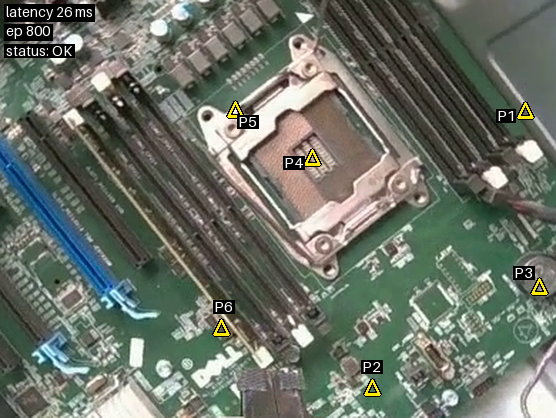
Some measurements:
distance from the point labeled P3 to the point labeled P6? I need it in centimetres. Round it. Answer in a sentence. The distance from the point labeled P3 to the point labeled P6 is 16 centimetres.
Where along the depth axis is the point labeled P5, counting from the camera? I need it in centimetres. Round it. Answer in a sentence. The estimated depth of the point labeled P5 from the camera is 27 centimetres.
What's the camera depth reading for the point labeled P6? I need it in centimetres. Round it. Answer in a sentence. The scene depth at the point labeled P6 is 27 centimetres.
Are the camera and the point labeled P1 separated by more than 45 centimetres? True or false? false
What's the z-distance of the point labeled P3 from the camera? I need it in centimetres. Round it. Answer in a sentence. In camera coordinates, the point labeled P3 has a depth of 28 centimetres.
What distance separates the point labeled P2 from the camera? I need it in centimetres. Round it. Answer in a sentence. The point labeled P2 is at a depth of 28 centimetres.
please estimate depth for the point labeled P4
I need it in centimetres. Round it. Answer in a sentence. The point labeled P4 has a depth from the camera of 27 centimetres.
